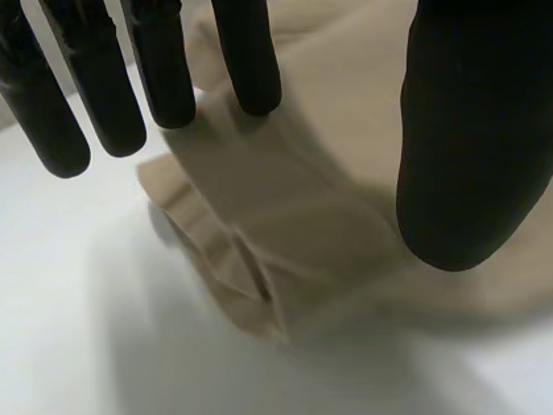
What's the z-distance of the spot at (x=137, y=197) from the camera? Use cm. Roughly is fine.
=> 30 cm
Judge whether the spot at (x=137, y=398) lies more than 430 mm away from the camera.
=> no
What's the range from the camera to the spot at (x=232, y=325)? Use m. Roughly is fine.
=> 0.19 m
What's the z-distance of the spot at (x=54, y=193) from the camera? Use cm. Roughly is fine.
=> 36 cm
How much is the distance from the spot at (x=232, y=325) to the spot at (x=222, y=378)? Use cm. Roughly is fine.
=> 2 cm
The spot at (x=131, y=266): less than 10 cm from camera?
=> no
